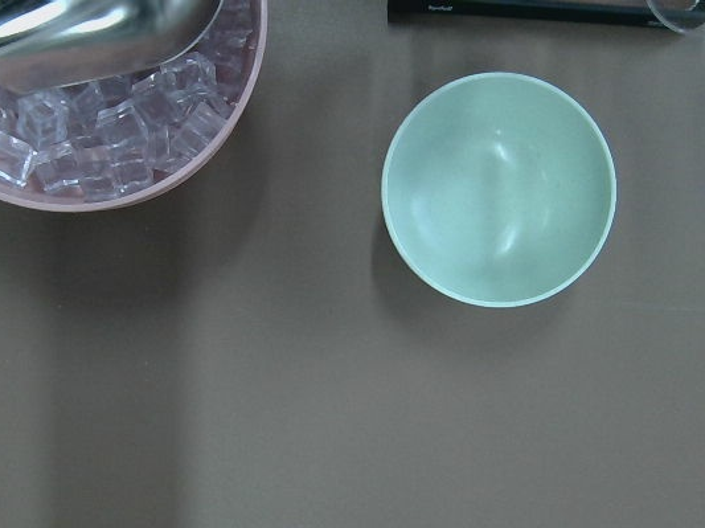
camera to the mint-green bowl distance pls
[inches] Answer: ~15.9 in
Could you tell me whether the mint-green bowl would fit into a gap 4 in wide? Answer yes or no. Answer: no
